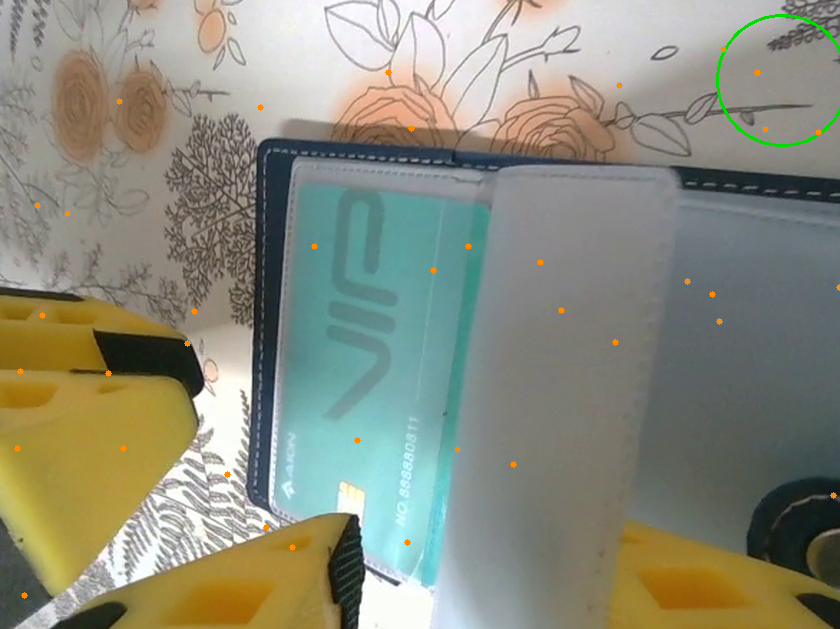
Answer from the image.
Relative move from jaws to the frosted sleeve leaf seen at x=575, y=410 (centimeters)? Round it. right 1cm; up 3cm; back 1cm
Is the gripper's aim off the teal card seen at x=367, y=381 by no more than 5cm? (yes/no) yes
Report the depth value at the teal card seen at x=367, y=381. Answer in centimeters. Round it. approximately 13cm
